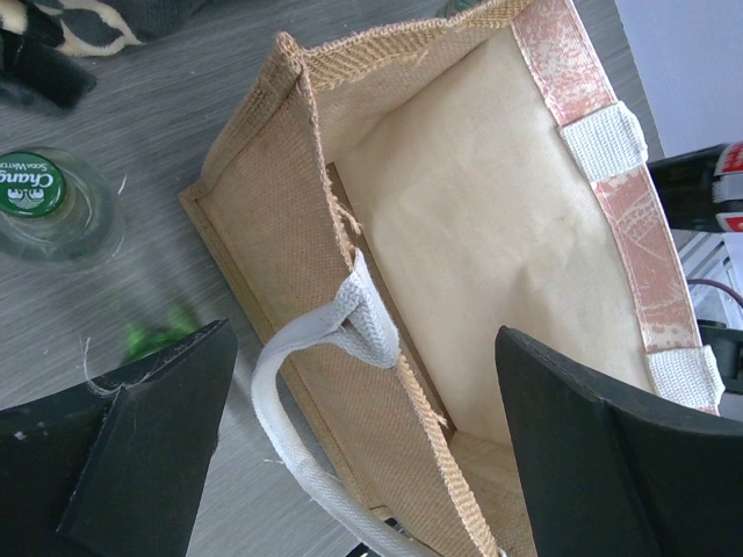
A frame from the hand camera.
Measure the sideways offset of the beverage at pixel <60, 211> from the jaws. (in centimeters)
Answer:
left by 13.0
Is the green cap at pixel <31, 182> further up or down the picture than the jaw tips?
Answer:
Up
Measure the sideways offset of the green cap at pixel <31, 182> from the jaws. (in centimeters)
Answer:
left by 13.3
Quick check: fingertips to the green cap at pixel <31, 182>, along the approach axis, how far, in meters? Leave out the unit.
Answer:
0.061
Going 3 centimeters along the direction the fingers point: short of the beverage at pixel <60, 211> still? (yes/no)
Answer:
Yes
